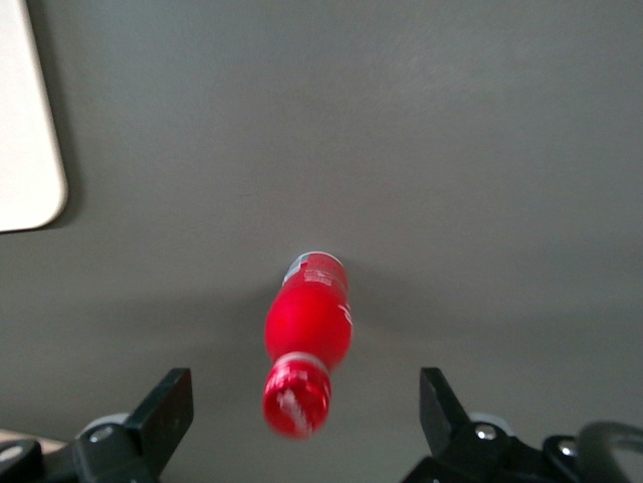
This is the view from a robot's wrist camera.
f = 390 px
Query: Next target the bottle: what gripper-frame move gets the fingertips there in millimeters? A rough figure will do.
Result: right 1 mm, up 8 mm, forward 34 mm
